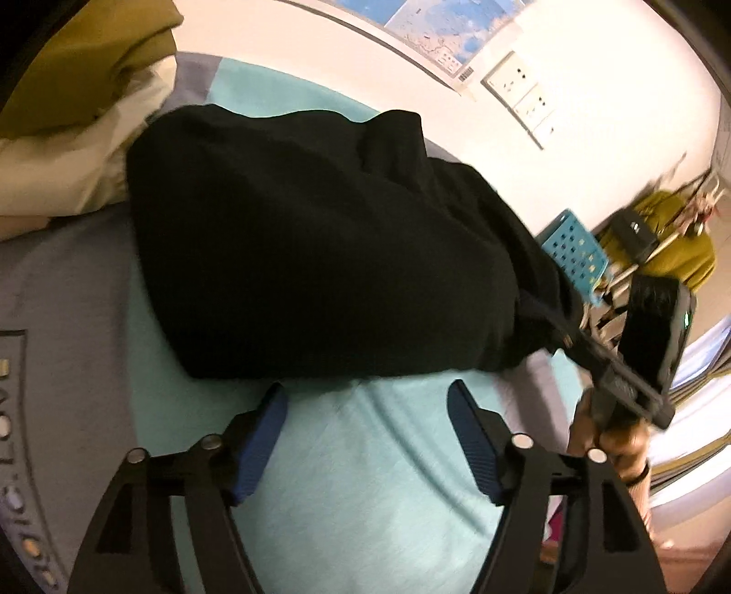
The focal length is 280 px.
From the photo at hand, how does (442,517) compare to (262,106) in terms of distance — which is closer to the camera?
(442,517)

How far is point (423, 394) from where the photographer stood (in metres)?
0.16

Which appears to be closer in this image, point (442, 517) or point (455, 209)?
point (442, 517)

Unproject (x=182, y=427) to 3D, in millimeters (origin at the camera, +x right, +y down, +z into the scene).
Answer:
(-71, 44, 85)

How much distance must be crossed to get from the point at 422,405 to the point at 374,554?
8.8cm

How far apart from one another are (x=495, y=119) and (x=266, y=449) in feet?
1.75

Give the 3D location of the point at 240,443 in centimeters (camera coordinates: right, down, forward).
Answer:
(-3.7, 3.9, 7.1)

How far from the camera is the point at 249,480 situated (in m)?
0.07

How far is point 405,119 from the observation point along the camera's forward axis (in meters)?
0.21

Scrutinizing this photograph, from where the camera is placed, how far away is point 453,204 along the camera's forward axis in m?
0.25

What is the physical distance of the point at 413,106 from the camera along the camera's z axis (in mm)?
322

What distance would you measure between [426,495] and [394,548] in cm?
3.5

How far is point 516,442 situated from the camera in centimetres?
7.0

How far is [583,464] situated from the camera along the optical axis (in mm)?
61

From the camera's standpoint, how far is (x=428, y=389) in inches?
6.35

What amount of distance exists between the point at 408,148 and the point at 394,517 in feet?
0.83

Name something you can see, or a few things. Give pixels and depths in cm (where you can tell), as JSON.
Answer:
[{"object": "black garment", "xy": [319, 255]}, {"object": "blue perforated basket", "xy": [575, 255], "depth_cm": 64.8}]
